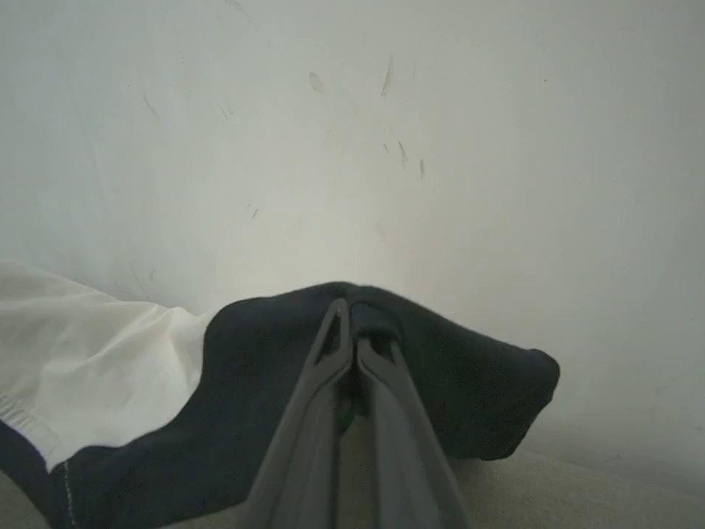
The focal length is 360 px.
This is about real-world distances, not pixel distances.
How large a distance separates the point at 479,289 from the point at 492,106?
0.16m

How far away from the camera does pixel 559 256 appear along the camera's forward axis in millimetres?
299

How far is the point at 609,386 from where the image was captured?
0.34m

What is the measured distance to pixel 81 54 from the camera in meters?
0.38

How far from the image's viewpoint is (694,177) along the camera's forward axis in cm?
23.9

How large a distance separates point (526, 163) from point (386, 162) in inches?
4.41

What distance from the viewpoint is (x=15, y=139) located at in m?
0.50

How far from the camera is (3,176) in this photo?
55.3cm

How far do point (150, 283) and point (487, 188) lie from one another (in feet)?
1.58

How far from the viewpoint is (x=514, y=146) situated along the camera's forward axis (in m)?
0.27

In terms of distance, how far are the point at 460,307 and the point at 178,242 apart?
0.36 meters

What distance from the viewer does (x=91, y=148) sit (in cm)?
44.5

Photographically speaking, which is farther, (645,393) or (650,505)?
(645,393)

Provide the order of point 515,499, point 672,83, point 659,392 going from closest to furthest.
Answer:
point 672,83 < point 515,499 < point 659,392

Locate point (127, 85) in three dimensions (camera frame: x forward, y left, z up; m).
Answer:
(0.378, 0.239, 0.190)

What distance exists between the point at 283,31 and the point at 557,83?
0.705 ft

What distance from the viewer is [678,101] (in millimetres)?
223

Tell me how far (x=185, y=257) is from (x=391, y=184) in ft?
1.00

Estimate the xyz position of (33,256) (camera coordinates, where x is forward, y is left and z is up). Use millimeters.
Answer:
(641, 576, 15)

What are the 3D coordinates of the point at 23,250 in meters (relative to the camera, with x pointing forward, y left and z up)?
(0.645, 0.599, 0.026)

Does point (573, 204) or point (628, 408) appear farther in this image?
point (628, 408)

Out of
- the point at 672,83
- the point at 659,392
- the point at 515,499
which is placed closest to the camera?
the point at 672,83

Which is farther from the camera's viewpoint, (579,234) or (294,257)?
(294,257)
